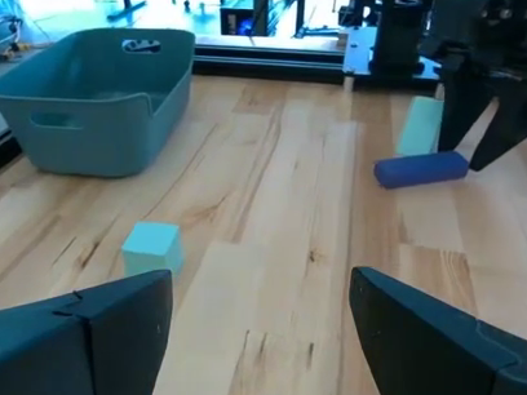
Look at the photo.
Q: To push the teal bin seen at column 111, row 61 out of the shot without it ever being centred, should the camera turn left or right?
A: right
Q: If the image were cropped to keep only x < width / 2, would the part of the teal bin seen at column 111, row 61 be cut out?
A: no
